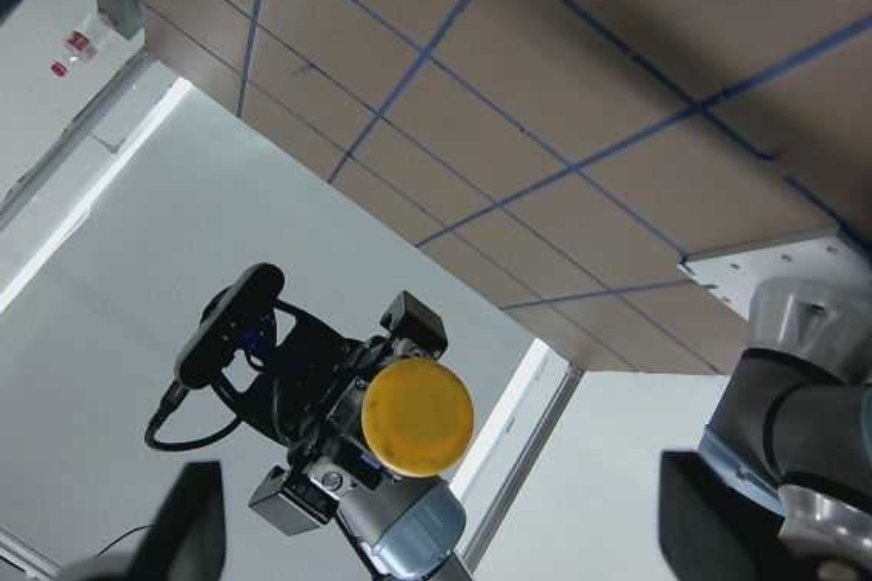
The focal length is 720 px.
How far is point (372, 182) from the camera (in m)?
1.40
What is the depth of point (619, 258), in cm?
106.0
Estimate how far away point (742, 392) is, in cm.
77.5
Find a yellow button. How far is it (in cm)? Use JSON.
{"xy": [417, 411], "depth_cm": 25.7}
